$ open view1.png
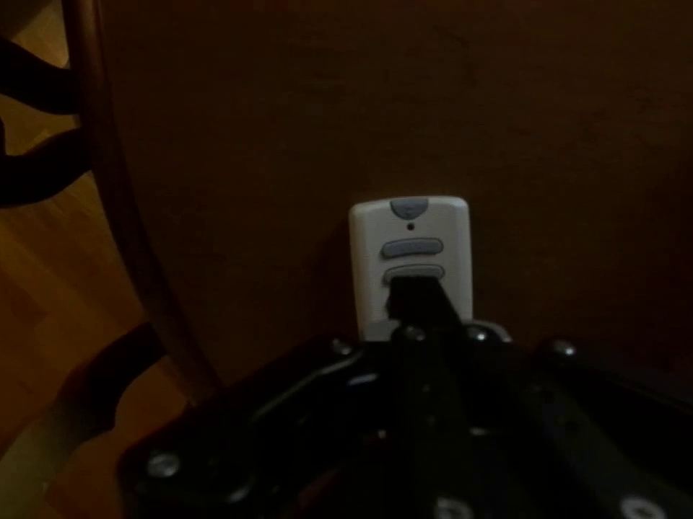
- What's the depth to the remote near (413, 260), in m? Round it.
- 0.22 m
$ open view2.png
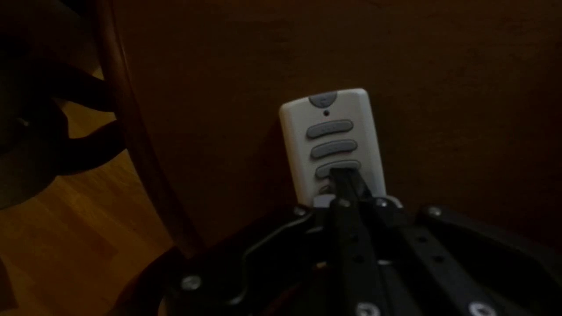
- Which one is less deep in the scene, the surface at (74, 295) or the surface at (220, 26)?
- The surface at (220, 26)
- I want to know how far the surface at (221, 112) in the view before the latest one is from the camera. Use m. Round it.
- 0.23 m
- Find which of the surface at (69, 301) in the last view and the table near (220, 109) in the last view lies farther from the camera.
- The surface at (69, 301) in the last view
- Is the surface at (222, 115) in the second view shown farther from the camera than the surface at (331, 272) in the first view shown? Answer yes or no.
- No
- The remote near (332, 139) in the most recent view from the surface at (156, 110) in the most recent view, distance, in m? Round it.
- 0.11 m
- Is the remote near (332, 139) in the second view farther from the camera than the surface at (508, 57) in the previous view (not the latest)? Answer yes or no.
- No
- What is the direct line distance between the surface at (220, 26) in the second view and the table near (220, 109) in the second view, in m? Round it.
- 0.05 m
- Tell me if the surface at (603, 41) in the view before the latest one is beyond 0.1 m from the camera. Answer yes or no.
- Yes
